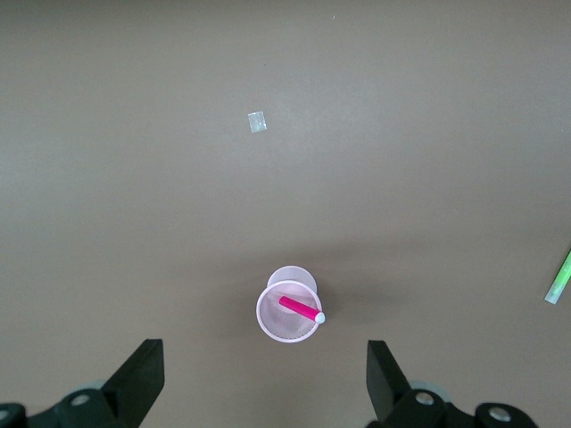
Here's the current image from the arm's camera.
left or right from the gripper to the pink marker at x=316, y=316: right
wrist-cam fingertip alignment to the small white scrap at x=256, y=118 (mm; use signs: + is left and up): 40, 185
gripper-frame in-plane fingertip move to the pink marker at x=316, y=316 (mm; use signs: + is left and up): -47, -94
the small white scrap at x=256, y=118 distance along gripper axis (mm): 395
